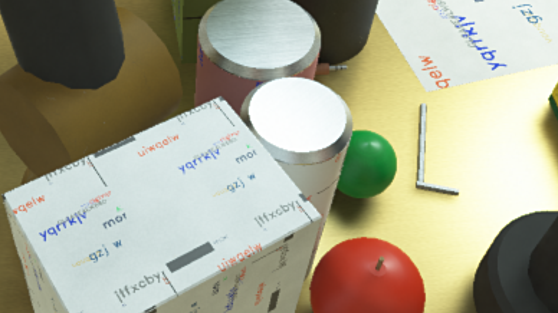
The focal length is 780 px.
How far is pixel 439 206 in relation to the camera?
51.0cm

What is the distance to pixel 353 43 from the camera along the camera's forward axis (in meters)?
0.567

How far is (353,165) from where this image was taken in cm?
47.6

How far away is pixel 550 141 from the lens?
0.554 meters

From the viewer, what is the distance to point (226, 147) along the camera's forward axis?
1.010ft

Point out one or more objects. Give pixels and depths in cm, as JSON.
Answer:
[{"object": "ball", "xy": [367, 165], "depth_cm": 47.4}, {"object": "box", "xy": [163, 279], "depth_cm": 27.0}]

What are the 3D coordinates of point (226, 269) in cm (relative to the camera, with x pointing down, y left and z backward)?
(4.0, 1.9, -27.6)

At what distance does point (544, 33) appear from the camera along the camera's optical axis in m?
0.620

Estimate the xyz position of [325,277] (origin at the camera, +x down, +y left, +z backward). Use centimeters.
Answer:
(6.3, -2.4, -41.7)

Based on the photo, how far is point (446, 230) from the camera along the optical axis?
0.499m

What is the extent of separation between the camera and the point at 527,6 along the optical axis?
2.092 feet
